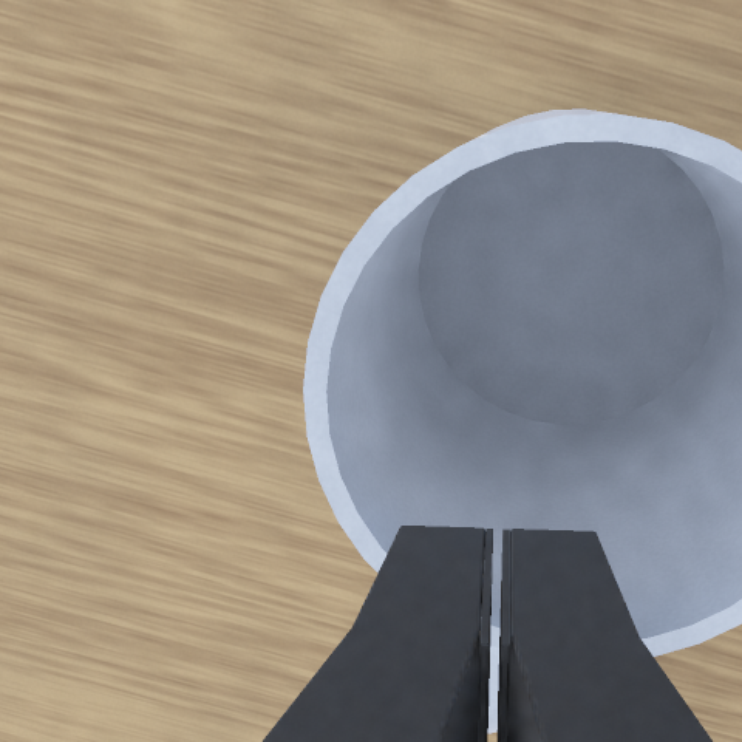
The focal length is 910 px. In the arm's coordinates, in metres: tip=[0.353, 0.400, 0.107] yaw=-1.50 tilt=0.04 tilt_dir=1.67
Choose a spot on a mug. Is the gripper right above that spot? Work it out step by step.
Mug: at (602, 365)
Where the gripper would land: (519, 364)
Error right in the image ≈ 0.018 m
Error up in the image ≈ 0.000 m
Image right, in the arm's axes = (cos(yaw), sin(yaw)) = (cos(-1.50), sin(-1.50)) = (0.071, -0.997)
Image up, in the arm's axes = (-sin(yaw), cos(yaw)) = (0.997, 0.071)
Move = error right × image right + error up × image up = 0.018 × (0.071, -0.997) + 0.000 × (0.997, 0.071) = (0.001, -0.018) m
Goal = tip + move = (0.353, 0.400) + (0.001, -0.018) = (0.354, 0.382) m
Length of the move = √(0.001² + (-0.018)²) = 0.018 m
Lined up (within 0.02 m)? 0.018 < 0.02, so yes
